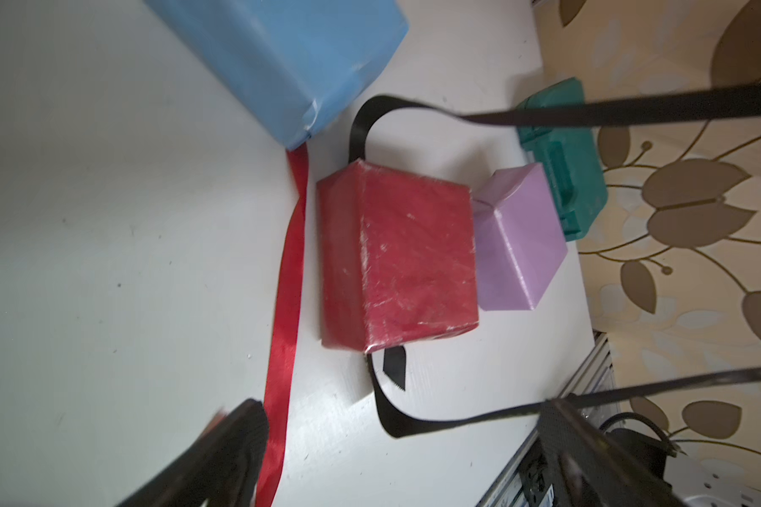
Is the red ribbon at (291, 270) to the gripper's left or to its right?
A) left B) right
A
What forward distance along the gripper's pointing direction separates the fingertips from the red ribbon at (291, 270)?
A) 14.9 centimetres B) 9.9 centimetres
A
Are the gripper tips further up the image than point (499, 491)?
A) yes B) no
A
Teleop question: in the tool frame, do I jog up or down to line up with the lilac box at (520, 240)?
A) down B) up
A
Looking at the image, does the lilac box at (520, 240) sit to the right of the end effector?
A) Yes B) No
A
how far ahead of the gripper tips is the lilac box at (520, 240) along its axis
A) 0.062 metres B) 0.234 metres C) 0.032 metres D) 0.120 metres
B
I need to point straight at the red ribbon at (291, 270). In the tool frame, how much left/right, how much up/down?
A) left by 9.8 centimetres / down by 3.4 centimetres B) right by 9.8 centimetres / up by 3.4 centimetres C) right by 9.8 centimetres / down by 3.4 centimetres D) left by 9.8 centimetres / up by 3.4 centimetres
A
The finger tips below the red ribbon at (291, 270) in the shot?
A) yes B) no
A
